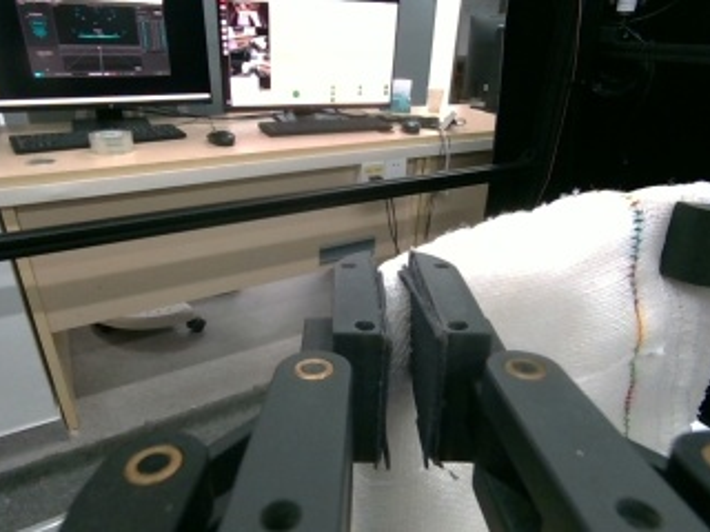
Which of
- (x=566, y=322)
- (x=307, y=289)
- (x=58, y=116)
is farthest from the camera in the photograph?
(x=307, y=289)

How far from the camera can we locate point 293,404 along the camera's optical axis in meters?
0.064

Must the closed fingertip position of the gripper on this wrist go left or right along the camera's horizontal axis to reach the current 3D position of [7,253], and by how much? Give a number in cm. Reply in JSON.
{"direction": "left", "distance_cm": 59.2}

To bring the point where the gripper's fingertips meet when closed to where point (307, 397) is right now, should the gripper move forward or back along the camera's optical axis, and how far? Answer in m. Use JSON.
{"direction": "back", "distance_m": 0.049}

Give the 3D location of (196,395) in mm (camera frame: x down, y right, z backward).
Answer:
(403, -494, -1480)

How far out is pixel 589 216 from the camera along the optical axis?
0.463 ft

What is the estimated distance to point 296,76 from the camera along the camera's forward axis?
160.4 centimetres

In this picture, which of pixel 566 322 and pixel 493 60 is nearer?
pixel 566 322

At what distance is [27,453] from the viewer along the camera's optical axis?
124.6 cm

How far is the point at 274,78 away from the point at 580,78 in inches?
36.13

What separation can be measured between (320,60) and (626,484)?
1.729m

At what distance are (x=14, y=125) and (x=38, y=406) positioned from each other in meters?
0.792

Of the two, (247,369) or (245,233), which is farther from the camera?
(247,369)

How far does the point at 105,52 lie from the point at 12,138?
35.6 centimetres

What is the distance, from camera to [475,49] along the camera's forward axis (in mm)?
2434

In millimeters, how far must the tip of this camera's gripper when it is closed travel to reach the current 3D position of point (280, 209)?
929

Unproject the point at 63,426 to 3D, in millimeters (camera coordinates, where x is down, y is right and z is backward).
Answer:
(440, -798, -1287)

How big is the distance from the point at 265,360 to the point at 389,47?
3.896 ft

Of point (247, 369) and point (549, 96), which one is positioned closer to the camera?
point (549, 96)

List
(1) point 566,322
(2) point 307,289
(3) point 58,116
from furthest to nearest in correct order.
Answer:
(2) point 307,289 → (3) point 58,116 → (1) point 566,322

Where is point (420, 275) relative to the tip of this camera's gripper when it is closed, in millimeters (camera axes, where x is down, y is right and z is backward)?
(-5, 7, 15)

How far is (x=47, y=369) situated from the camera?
3.999 ft

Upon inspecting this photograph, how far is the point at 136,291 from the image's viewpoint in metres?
1.277

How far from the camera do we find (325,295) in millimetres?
2050

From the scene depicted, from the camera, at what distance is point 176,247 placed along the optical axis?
1289 millimetres

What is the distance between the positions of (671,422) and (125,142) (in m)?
1.287

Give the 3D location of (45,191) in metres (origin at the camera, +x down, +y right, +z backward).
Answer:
(-0.163, -0.679, -1.031)
